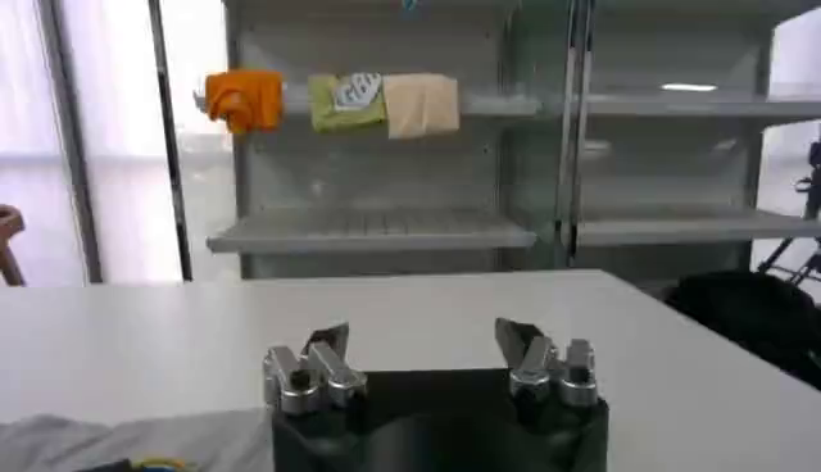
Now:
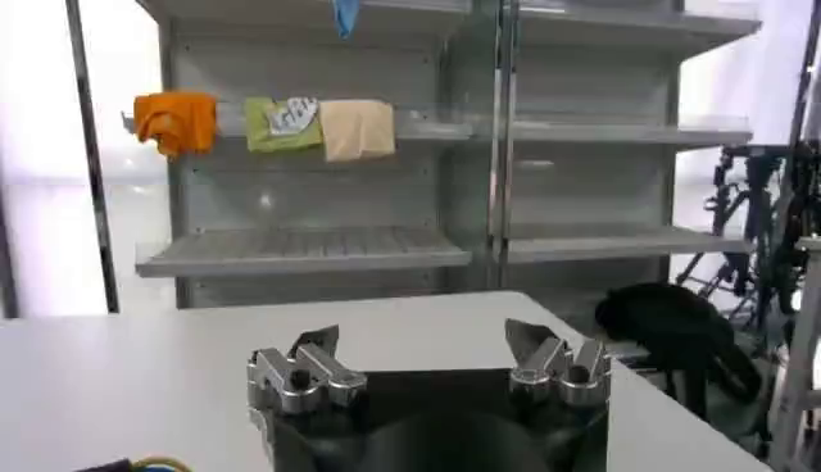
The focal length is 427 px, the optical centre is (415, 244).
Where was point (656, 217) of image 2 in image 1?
[738, 199]
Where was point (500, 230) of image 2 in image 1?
[570, 211]
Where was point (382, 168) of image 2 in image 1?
[444, 146]
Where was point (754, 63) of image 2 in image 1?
out of view
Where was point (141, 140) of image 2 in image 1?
[212, 118]
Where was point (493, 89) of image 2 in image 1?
[565, 58]
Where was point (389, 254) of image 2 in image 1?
[450, 234]
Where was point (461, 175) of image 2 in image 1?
[525, 152]
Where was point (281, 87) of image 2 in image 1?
[340, 66]
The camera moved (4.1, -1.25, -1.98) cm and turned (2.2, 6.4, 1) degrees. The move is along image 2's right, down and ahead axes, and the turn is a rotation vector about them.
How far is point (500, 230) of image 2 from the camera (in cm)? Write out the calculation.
Match in image 1: (570, 211)
Lens distortion: small
With the camera's turn undone = (570, 211) rotated by (-2.2, -6.4, -1) degrees = (517, 226)
Parallax in x = 517 - 500 = 17 px
Pixels from centre = 517 - 415 = 102 px
Depth = (focal length * move right - pixels from centre * move ahead) / parallax = (427 * 4.1 - 102 * (-1.98)) / 17 = (1750.7 - (-201.96)) / 17 = 1952.66 / 17 = 114.9 cm
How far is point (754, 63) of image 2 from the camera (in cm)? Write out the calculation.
Match in image 1: out of view, so can't triangulate
Depth: about 197.1 cm
